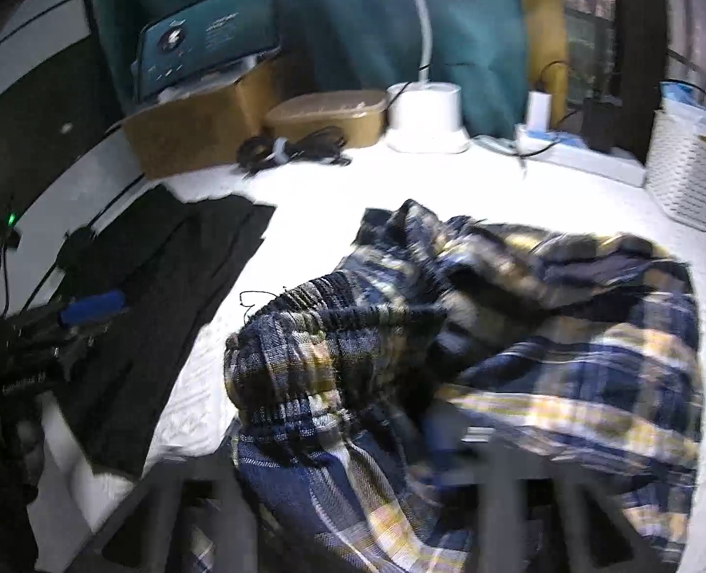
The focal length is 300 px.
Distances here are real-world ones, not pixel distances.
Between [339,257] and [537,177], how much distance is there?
0.819 ft

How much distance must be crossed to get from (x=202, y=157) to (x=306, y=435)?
48.9 centimetres

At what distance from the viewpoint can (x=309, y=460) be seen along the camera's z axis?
7.4 cm

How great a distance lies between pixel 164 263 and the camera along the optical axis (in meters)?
0.274

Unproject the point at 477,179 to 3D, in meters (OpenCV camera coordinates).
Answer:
(0.135, -0.119, 0.301)

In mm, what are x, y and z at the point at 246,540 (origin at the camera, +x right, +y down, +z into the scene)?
(-23, 53, 45)

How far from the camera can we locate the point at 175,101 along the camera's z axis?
337 millimetres

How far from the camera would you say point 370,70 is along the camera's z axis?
0.347m

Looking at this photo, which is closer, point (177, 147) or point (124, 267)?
point (124, 267)

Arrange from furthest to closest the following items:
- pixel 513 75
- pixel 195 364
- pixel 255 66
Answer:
pixel 255 66 → pixel 513 75 → pixel 195 364

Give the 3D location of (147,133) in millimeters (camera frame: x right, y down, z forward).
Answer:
(-364, -276, 398)

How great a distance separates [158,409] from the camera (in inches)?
6.90

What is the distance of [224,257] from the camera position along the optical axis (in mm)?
253

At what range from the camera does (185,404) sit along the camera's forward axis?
0.178 metres

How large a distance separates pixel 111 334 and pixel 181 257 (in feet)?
0.354

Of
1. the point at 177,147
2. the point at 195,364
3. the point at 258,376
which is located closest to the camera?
the point at 258,376

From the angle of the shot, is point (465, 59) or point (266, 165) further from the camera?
point (266, 165)

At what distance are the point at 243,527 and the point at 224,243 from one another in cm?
25.3

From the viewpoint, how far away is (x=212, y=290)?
0.773ft

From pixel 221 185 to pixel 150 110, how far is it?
0.207m

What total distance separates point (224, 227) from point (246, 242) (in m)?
0.034

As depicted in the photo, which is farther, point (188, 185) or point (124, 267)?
point (188, 185)

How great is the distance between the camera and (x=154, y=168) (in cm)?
46.8
